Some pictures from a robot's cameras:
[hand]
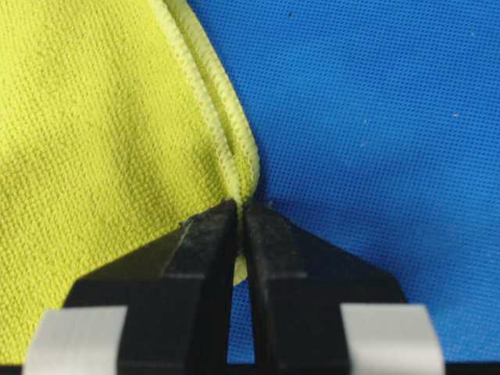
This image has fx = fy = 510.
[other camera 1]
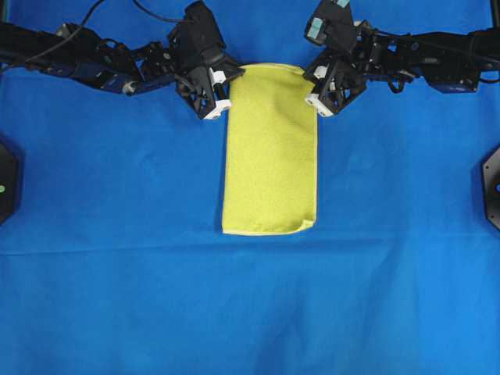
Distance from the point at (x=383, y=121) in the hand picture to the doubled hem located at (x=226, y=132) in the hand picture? 4.7 centimeters
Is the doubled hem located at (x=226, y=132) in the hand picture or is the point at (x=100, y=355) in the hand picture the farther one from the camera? the doubled hem located at (x=226, y=132) in the hand picture
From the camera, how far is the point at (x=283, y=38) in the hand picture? 15.3 centimeters
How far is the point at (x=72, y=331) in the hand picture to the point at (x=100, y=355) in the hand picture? 0.8 centimeters
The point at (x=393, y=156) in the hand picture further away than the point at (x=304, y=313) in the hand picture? yes
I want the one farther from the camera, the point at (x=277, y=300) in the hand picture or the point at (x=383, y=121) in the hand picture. the point at (x=383, y=121) in the hand picture
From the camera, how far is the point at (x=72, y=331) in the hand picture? 7.5 centimeters
